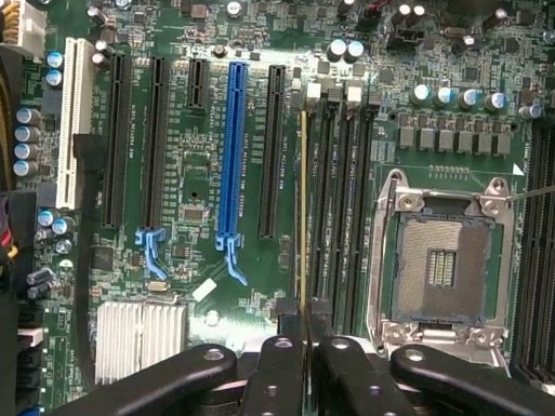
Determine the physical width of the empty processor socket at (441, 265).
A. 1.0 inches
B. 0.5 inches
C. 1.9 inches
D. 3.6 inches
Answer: C.
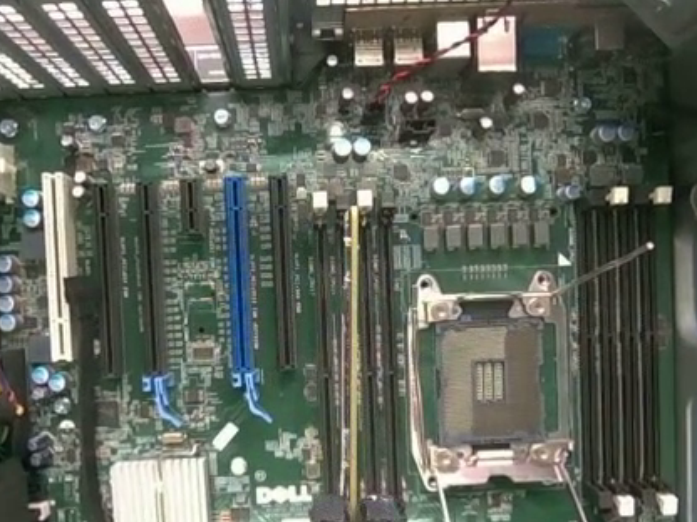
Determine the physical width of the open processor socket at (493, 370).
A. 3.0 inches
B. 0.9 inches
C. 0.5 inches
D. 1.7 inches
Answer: A.
